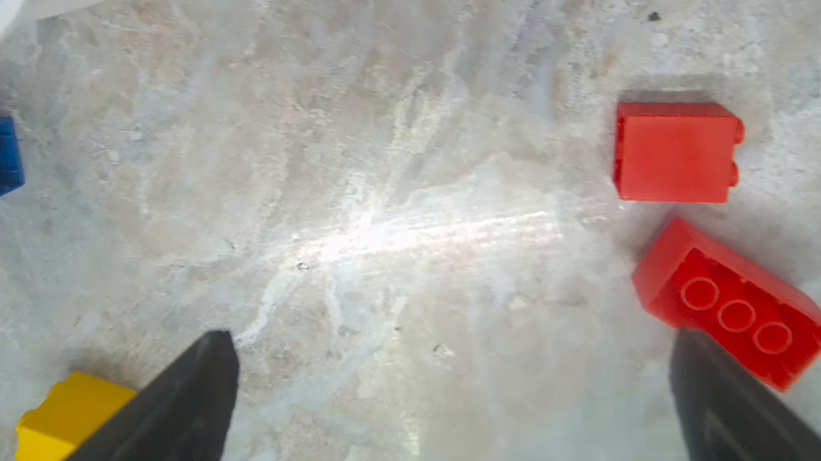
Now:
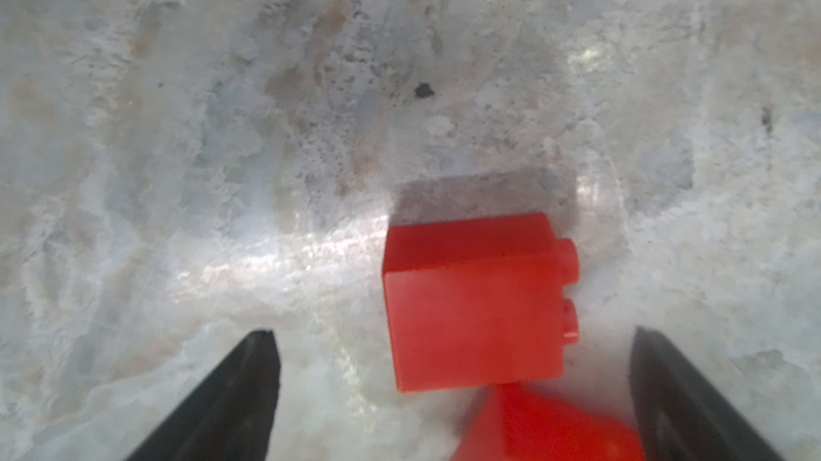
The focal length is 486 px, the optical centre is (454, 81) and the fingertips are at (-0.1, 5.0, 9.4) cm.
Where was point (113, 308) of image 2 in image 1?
[441, 137]
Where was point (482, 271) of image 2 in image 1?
[686, 122]
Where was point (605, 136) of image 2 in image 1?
[765, 56]
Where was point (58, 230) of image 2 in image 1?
[424, 83]
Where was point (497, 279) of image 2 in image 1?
[694, 129]
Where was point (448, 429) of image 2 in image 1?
[630, 256]
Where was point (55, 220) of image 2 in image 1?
[424, 76]
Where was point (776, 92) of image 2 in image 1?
out of view
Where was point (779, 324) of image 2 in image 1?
out of view
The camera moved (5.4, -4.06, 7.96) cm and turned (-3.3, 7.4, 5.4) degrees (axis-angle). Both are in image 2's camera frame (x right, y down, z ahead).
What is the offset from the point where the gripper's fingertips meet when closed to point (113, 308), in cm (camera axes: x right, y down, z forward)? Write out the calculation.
Match in image 1: (441, 137)
Lens distortion: small
With the camera's turn undone = (441, 137) rotated by (3.3, -7.4, -5.4) degrees = (382, 113)
Parallax in x = 382 - 113 = 269 px
Pixels from centre = 382 - 454 = -72 px
Depth = (focal length * move right - pixels from centre * move ahead) / parallax = (486 * 5.4 - (-72) * 7.96) / 269 = (2624.4 - (-573.12)) / 269 = 3197.52 / 269 = 11.9 cm
Right of the camera ~ -8.3 cm
Down from the camera ~ 5.2 cm
Offset = (right, down, depth) - fingertips = (-8.3, 5.2, 11.9) - (-0.1, 5.0, 9.4) = (-8.2, 0.2, 2.5) cm
Would closing now pinch that exact spot? no
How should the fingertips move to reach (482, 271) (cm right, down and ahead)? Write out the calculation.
Match in image 1: (686, 122)
Lens distortion: small
With the camera's turn undone = (686, 122) rotated by (3.3, -7.4, -5.4) degrees = (614, 75)
Parallax in y = 75 - 271 = -196 px
Pixels from centre = 75 - 81 = -6 px
Depth = (focal length * move down - pixels from centre * move ahead) / parallax = (486 * (-4.06) - (-6) * 7.96) / (-196) = (-1973.16 - (-47.76)) / (-196) = -1925.4 / (-196) = 9.8 cm
Right of the camera ~ 0.6 cm
Down from the camera ~ 3.6 cm
Offset = (right, down, depth) - fingertips = (0.6, 3.6, 9.8) - (-0.1, 5.0, 9.4) = (0.7, -1.4, 0.4) cm
Would closing now pinch that exact spot? maybe
